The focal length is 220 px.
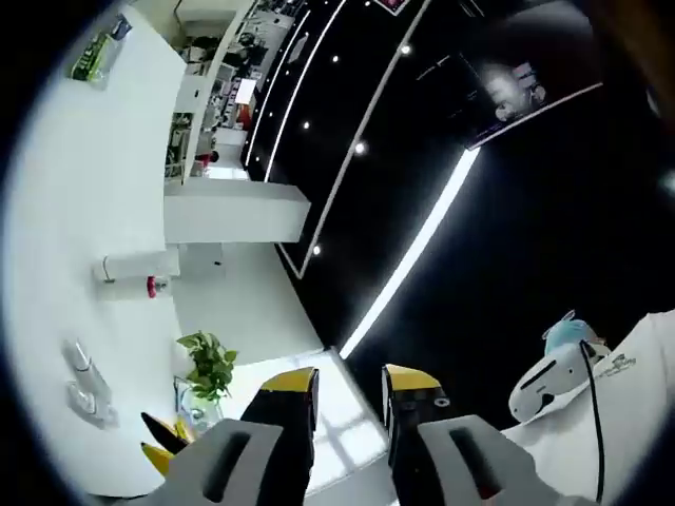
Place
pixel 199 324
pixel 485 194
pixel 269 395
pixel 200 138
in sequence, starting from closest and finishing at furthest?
pixel 269 395 < pixel 485 194 < pixel 199 324 < pixel 200 138

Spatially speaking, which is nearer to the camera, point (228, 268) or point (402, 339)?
point (402, 339)

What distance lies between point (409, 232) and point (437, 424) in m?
2.313

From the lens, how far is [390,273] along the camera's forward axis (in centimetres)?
247.0

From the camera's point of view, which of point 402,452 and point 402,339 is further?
point 402,339

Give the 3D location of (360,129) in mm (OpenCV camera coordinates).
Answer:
(154, -1752, 2434)

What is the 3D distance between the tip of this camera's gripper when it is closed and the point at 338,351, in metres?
3.228

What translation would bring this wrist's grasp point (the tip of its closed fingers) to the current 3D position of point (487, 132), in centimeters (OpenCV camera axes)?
(40.6, -44.0, 33.7)

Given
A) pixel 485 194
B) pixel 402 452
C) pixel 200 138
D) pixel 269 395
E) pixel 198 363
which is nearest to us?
pixel 402 452

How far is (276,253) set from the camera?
4.081 metres

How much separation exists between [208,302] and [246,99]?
4.033 m

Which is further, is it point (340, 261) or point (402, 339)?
point (340, 261)

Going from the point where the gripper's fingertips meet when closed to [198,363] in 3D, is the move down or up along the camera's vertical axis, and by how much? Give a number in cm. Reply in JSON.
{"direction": "down", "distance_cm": 42.8}

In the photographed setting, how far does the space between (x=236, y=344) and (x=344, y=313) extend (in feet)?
4.986

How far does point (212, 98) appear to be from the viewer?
2.796 m

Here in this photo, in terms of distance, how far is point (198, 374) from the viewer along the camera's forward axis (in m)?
0.808

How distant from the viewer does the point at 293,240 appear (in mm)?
3395

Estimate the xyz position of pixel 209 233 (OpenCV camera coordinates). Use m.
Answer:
(-1.831, -0.447, 2.512)

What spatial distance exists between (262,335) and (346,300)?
124.7 cm

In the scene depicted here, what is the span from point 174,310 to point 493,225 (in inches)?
99.13

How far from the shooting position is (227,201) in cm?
239.7

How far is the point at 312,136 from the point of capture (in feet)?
10.864

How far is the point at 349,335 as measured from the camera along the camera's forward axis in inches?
119.26

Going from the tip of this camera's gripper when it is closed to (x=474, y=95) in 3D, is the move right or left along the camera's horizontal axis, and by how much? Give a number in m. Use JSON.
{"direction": "right", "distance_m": 0.296}

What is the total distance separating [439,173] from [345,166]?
1270mm

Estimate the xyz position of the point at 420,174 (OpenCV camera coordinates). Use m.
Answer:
(0.745, -0.958, 2.074)

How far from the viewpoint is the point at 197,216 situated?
7.461ft
